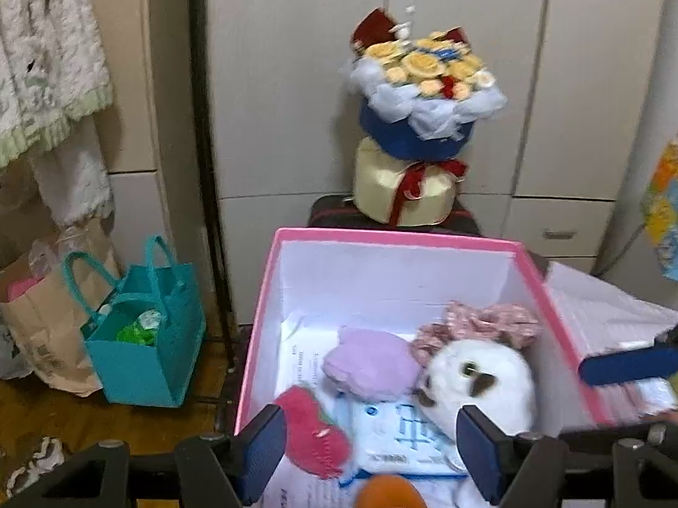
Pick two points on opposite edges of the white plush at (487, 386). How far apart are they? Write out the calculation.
Real span ≈ 8.0 cm
Edges: (416, 393), (533, 383)
Apparent span = √((533 - 416)² + (393 - 383)²) = 117 px
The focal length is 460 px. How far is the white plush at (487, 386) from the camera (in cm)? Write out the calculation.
Depth = focal length × real span / apparent span = 460 × 8.0 / 117 = 31.5 cm
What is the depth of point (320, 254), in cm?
37.7
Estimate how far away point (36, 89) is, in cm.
62.6
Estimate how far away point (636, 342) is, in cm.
45.6
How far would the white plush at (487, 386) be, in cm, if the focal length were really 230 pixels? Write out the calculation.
Depth = focal length × real span / apparent span = 230 × 8.0 / 117 = 15.7 cm
